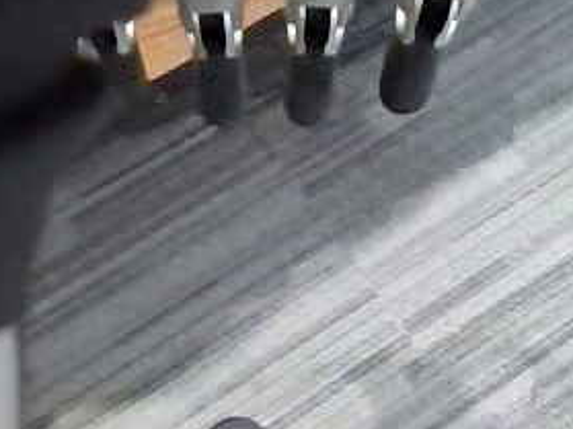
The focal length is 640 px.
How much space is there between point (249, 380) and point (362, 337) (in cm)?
11.9

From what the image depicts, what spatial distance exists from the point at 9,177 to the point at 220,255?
598 mm

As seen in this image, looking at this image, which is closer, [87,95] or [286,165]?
[87,95]

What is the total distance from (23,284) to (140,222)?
0.611 meters

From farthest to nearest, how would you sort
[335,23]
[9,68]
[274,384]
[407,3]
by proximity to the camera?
[274,384], [335,23], [407,3], [9,68]

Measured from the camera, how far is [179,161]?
2.286ft

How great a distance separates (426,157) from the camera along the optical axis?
687 millimetres

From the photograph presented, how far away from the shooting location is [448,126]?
0.698m

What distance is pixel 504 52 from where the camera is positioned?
726 millimetres

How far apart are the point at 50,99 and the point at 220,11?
103 mm

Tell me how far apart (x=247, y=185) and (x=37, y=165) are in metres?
0.619

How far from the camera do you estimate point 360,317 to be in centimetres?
63.2

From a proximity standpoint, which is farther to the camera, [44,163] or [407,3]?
[407,3]

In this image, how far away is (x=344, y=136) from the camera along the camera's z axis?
2.299ft

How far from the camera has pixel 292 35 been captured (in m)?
0.177

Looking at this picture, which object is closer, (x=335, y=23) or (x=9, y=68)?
(x=9, y=68)

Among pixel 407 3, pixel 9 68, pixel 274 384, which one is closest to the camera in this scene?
pixel 9 68

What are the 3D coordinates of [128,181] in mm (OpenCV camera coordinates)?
(-168, -34, 692)

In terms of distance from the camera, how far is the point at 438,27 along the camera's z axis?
0.151 m

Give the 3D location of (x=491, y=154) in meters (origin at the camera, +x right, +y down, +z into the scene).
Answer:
(0.219, -0.063, 0.685)

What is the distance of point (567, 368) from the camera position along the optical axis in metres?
0.609

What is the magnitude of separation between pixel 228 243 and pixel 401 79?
1.649ft

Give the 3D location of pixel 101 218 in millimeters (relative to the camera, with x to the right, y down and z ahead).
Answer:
(-193, 5, 678)
